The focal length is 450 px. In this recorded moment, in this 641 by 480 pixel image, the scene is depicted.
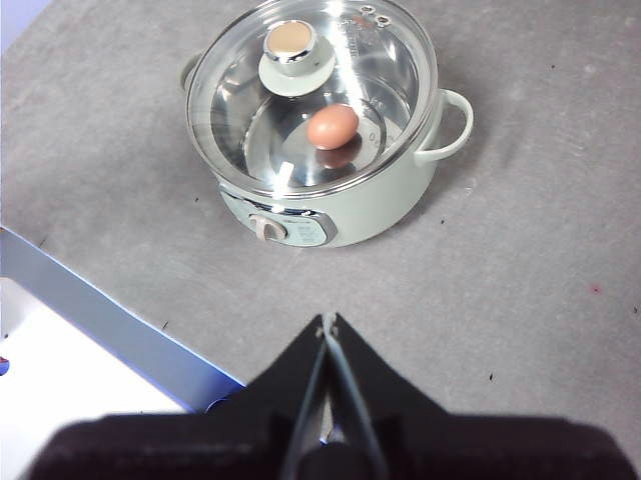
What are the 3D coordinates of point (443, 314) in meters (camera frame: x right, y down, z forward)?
(0.116, 0.077, 0.458)

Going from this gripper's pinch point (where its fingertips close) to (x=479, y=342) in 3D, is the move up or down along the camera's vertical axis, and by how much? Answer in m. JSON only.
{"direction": "down", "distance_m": 0.076}

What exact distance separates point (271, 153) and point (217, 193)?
0.088m

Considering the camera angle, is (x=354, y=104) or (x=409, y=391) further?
(x=354, y=104)

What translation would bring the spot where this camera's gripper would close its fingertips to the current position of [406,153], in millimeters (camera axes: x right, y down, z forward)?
(67, -99, 254)

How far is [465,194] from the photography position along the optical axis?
50.6cm

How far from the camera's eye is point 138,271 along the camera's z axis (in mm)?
544

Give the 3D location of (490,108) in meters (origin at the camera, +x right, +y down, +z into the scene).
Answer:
(0.193, -0.156, 0.542)

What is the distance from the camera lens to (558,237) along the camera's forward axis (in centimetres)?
46.7

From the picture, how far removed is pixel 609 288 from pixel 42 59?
86.1 centimetres

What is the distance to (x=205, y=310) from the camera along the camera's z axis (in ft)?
1.670

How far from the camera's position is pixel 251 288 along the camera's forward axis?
20.05 inches

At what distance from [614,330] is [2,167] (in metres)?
0.795

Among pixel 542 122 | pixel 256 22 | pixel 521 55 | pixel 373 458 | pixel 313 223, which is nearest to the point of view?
pixel 373 458

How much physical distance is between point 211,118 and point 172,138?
0.181 metres

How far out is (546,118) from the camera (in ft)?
1.715

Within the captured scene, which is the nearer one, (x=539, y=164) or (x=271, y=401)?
(x=271, y=401)

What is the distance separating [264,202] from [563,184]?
1.058 ft

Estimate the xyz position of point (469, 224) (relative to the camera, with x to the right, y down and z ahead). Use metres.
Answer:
(0.153, -0.015, 0.491)

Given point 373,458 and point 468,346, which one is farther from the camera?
point 468,346

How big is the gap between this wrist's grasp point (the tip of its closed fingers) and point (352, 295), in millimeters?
353

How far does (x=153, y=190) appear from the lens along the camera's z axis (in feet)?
1.931

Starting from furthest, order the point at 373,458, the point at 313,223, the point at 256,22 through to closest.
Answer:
the point at 256,22 > the point at 313,223 > the point at 373,458

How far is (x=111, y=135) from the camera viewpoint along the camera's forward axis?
0.638 metres

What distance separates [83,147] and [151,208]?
16.2 centimetres

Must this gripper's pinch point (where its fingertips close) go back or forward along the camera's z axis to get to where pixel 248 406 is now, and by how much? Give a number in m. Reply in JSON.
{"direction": "back", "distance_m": 0.053}

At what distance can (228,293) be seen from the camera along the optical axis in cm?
51.2
